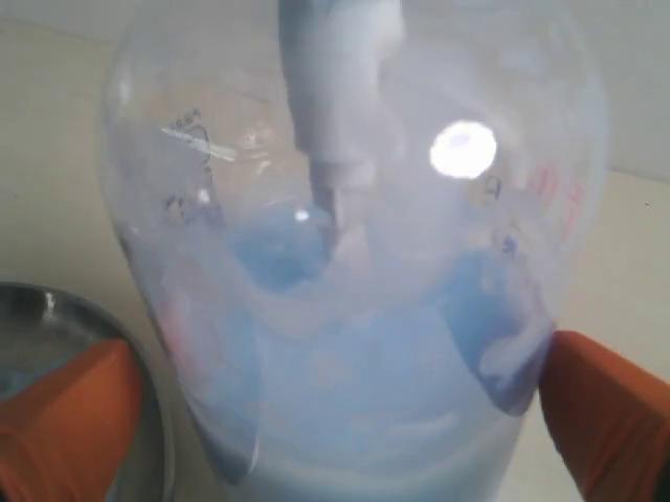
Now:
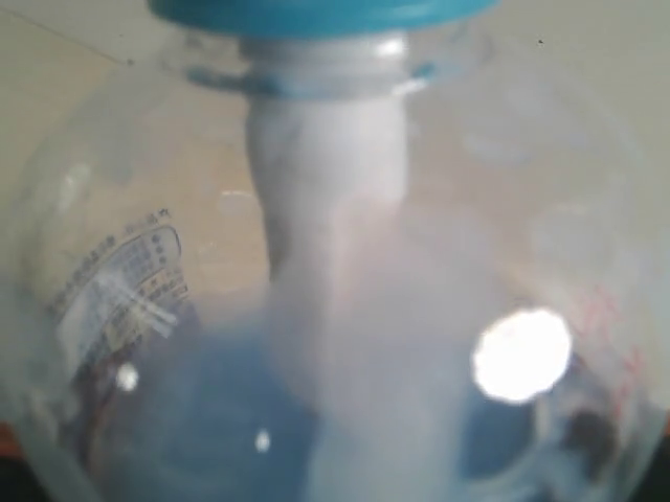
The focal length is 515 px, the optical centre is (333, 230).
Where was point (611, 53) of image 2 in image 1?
out of view
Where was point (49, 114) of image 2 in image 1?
[86, 96]
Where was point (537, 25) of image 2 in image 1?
out of view
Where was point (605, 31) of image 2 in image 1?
out of view
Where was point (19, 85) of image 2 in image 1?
[57, 75]
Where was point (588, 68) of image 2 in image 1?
out of view
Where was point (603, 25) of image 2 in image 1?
out of view
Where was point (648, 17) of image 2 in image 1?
out of view
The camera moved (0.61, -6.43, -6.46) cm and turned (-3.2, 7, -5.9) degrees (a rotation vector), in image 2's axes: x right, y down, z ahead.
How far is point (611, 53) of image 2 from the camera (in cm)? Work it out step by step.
In image 1: out of view, so can't triangulate
Depth ~ 31.1 cm
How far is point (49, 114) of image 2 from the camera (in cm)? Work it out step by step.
In image 1: (86, 96)
Lens distortion: small
With the camera's turn undone = (86, 96) rotated by (3.2, -7, 5.9) degrees = (16, 24)
Parallax in y = 24 - 114 = -90 px
Pixels from centre = 24 - 230 = -206 px
Depth = (focal length * move down - pixels from centre * move ahead) / parallax = (515 * (-6.43) - (-206) * (-6.46)) / (-90) = (-3311.45 - 1330.76) / (-90) = -4642.21 / (-90) = 51.6 cm
